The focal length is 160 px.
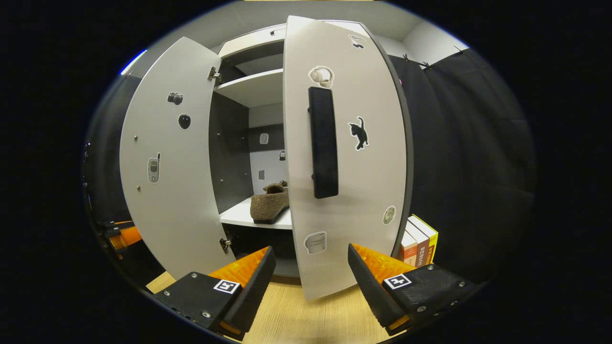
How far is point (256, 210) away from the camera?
35.7 centimetres

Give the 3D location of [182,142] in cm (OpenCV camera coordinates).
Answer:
(-29.2, -8.8, 26.2)

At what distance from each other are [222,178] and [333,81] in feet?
1.434

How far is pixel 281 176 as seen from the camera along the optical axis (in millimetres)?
654

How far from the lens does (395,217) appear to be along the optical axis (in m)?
0.309

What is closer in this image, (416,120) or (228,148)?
(228,148)

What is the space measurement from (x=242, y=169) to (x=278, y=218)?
0.299m

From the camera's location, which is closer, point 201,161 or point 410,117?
point 201,161

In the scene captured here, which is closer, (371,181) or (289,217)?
(371,181)

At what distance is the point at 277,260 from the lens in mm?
447

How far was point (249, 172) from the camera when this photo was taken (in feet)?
2.104

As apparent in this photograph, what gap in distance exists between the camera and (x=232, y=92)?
417mm

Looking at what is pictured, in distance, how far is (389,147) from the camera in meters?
0.274

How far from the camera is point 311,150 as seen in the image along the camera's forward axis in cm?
22.2

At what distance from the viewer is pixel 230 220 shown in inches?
15.05

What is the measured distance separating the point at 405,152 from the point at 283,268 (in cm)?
51.1

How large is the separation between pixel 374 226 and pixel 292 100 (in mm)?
316

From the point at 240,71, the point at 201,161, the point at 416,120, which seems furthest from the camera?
the point at 416,120

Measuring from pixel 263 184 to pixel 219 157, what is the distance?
0.894 feet

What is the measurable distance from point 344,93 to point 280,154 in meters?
0.455

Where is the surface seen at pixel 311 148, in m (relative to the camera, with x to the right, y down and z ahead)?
(0.006, -0.045, 0.222)

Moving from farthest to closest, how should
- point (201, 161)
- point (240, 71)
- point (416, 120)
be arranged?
1. point (416, 120)
2. point (240, 71)
3. point (201, 161)

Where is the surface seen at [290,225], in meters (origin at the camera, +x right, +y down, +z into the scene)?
(-0.040, 0.139, 0.358)
